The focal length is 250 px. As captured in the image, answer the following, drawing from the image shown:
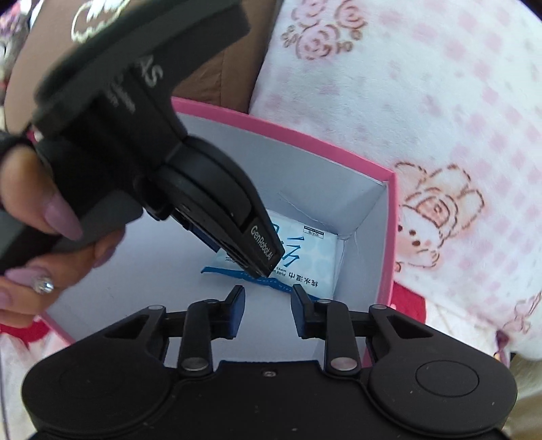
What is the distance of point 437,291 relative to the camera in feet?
0.773

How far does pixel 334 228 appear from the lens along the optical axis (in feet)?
0.876

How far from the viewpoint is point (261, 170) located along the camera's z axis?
0.249m

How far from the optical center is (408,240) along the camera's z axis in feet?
0.767

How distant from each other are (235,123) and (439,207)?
0.674 ft

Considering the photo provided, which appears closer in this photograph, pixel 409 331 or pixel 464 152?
pixel 409 331

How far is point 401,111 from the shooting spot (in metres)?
0.163

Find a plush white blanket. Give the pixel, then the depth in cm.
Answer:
(423, 111), 15.4 cm

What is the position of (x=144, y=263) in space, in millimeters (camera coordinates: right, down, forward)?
(-118, 27, 218)

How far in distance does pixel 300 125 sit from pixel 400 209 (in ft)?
0.400

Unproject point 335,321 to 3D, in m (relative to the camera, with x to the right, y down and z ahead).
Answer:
(0.023, 0.030, 0.081)

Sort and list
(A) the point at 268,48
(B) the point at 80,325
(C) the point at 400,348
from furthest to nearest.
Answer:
(A) the point at 268,48 > (B) the point at 80,325 > (C) the point at 400,348

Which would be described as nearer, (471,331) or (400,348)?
(400,348)

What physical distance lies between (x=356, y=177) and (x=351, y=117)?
0.055m

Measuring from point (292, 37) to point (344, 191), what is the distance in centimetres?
15.4

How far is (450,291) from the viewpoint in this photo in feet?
0.769

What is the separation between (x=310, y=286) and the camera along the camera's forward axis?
218mm

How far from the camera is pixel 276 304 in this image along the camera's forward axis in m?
0.218
